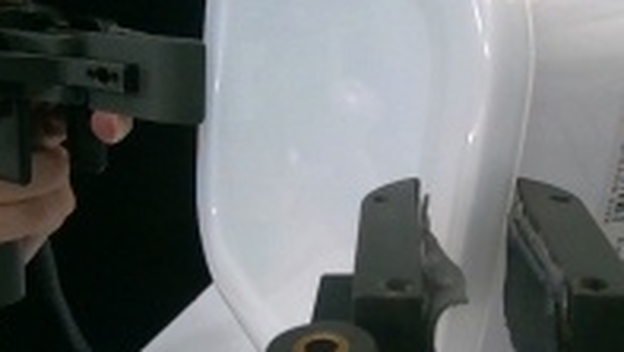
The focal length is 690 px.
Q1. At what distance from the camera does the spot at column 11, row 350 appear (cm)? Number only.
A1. 122.0

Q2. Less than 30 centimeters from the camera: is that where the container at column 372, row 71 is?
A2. yes

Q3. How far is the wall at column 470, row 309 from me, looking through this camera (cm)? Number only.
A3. 9.9

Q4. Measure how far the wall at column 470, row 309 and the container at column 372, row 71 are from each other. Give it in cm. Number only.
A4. 5.8

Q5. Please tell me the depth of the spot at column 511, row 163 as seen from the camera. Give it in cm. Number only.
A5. 9.3

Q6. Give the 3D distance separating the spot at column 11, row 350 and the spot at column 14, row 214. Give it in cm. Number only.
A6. 106.3

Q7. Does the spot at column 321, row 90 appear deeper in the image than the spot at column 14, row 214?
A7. no

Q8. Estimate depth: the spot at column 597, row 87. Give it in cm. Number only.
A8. 10.8

